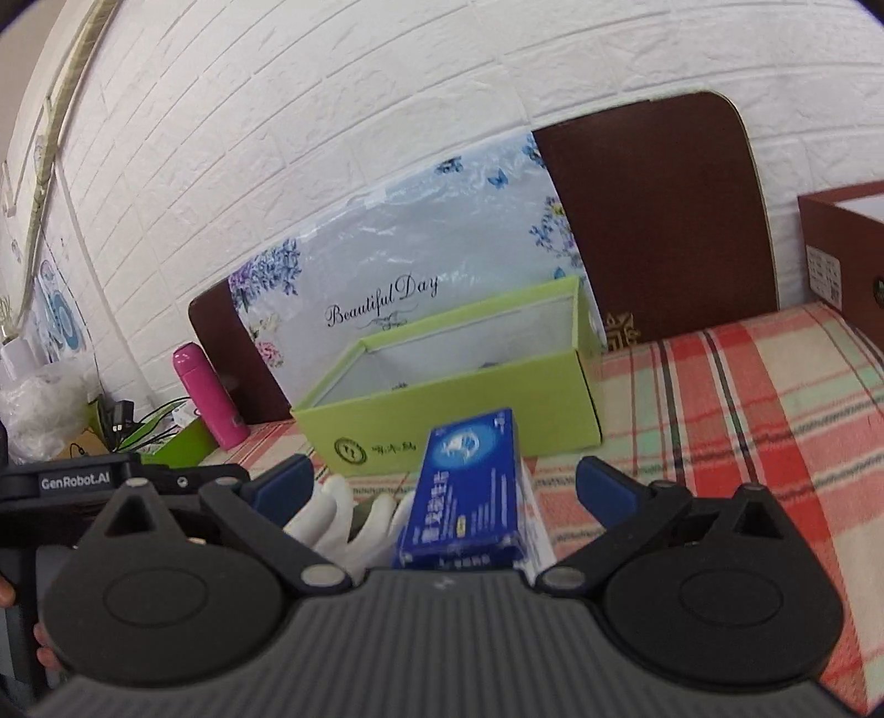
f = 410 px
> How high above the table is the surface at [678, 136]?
Its height is 18.7 cm.
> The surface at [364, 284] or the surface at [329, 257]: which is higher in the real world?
It's the surface at [329, 257].
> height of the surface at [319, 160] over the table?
Its height is 31.2 cm.
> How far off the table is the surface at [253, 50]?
Its height is 51.9 cm.
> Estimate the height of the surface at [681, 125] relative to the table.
It's 19.6 cm up.
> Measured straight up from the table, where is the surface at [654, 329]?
It's 0.0 cm up.
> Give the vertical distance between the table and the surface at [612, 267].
Its height is 7.8 cm.
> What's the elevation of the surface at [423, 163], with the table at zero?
Its height is 24.5 cm.
